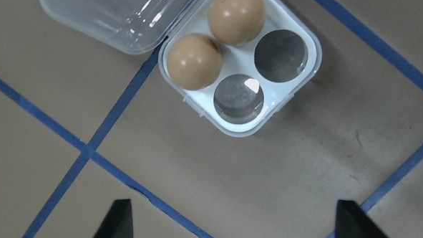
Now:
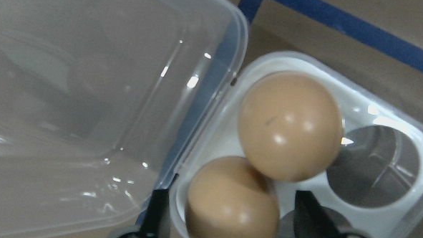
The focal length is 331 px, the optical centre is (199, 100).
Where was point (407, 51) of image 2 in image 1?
out of view
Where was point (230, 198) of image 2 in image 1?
[194, 45]
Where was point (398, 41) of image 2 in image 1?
out of view
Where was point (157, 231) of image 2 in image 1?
on the gripper
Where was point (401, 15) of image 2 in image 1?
out of view
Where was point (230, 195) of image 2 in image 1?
[194, 44]
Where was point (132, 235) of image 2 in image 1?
on the gripper
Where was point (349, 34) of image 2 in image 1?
out of view
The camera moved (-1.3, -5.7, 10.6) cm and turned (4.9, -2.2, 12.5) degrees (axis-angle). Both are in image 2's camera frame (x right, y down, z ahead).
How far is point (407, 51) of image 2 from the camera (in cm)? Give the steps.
In image 1: out of view, so can't triangulate
Depth by eye ≈ 16.5 cm
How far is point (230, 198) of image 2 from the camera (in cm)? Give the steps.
In image 1: (194, 45)
Lens distortion: small
With the camera's turn undone = (194, 45) rotated by (-4.9, 2.2, -12.5) degrees = (198, 75)
Disparity in y = 75 - 198 = -123 px
Pixels from centre = 75 - 100 = -25 px
Depth = (focal length · move down - pixels from centre · move ahead) / disparity = (331 · (-5.7) - (-25) · 10.6) / (-123) = (-1886.7 - (-265)) / (-123) = -1621.7 / (-123) = 13.2 cm
